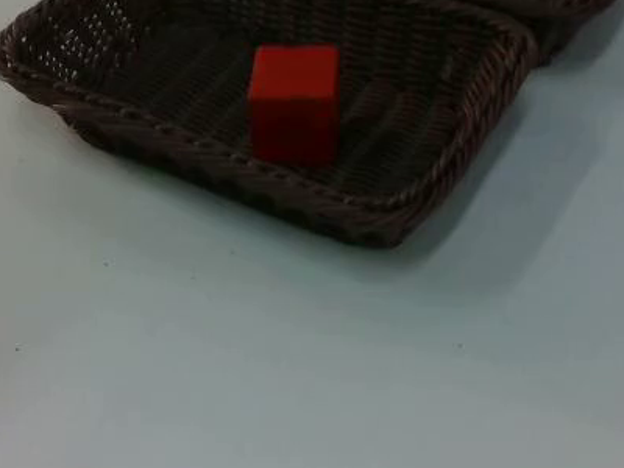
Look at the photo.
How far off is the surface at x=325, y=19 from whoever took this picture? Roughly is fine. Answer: Relative to the camera, the surface at x=325, y=19 sits at a depth of 25 inches.
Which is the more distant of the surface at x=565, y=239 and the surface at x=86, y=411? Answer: Comparing how far the surface at x=565, y=239 and the surface at x=86, y=411 are from the camera, the farther is the surface at x=565, y=239.
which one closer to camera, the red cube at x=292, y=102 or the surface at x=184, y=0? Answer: Between the red cube at x=292, y=102 and the surface at x=184, y=0, the lens is nearest to the red cube at x=292, y=102.
